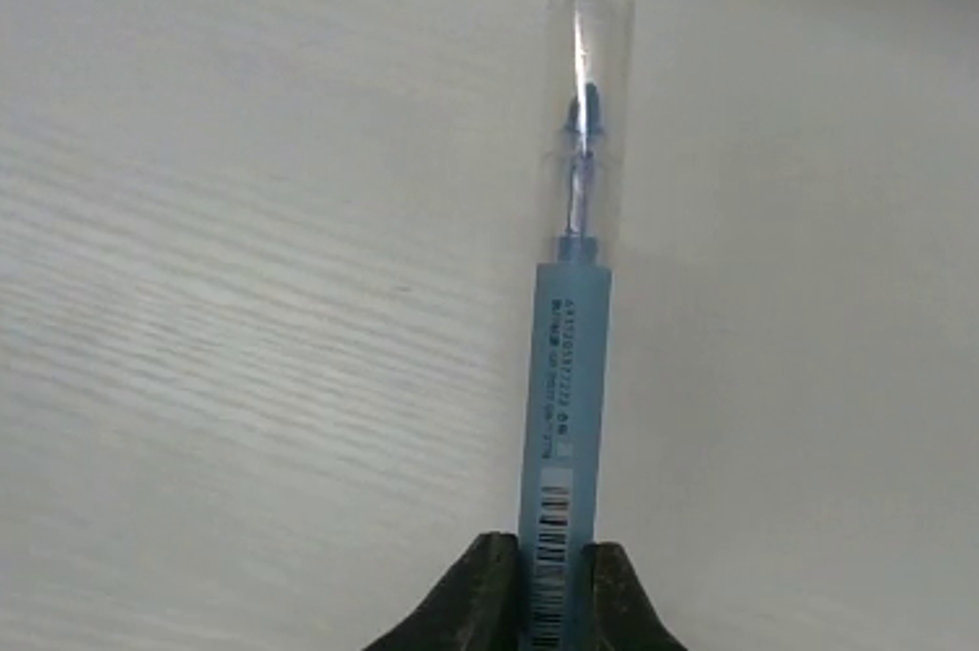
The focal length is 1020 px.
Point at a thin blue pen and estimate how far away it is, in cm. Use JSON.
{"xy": [589, 24], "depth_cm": 21.1}
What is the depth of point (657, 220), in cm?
21.7
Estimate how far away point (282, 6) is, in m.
0.206
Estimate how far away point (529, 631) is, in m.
0.137
